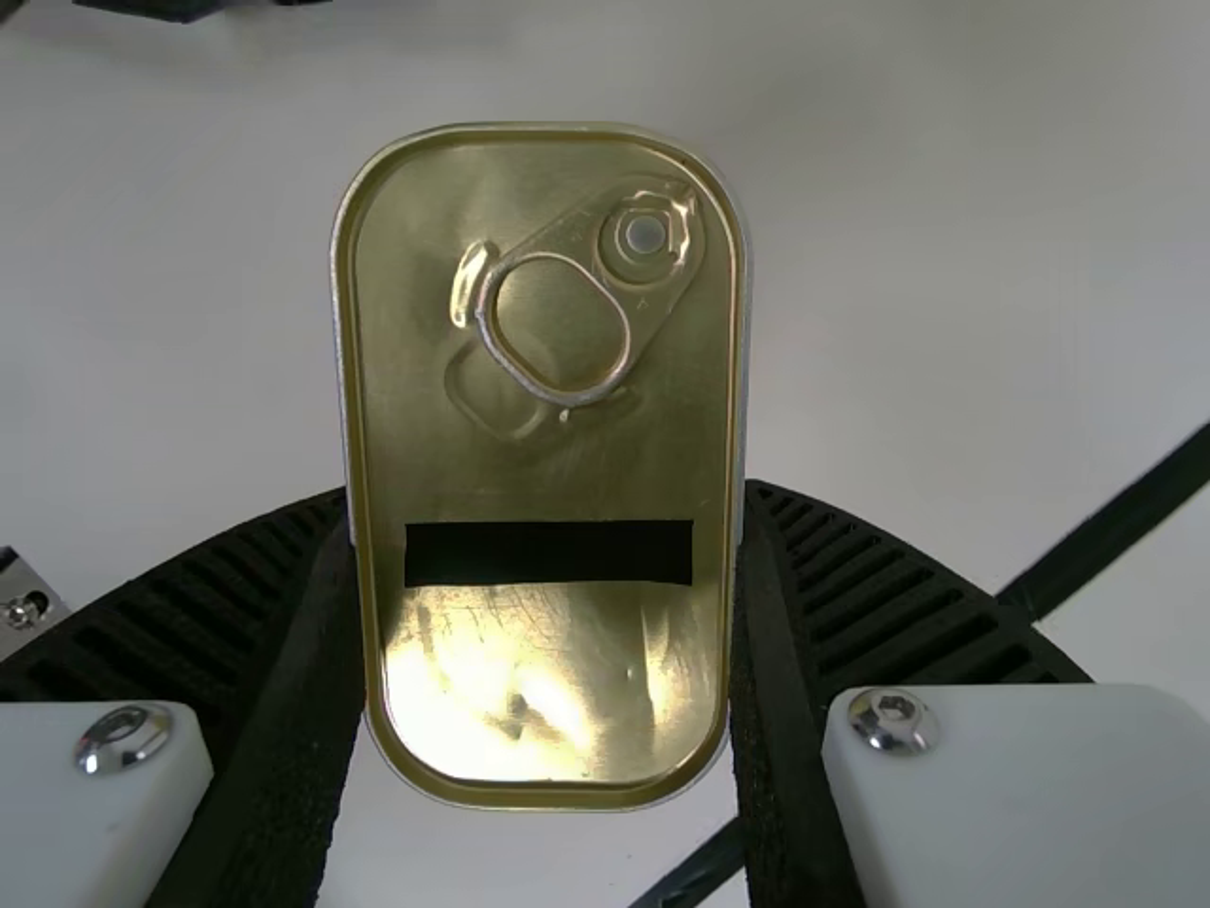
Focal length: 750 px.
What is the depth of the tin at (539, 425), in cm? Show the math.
Real span ≈ 9.2 cm
Edge pixels: (539, 125), (539, 806)
Span in the image = 806 - 125 = 681 px
Depth = focal length · real span / span in the image = 750 · 9.2 / 681 = 10.1 cm
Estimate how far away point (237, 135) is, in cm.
25.3
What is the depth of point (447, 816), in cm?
27.7
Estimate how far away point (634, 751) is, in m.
0.105
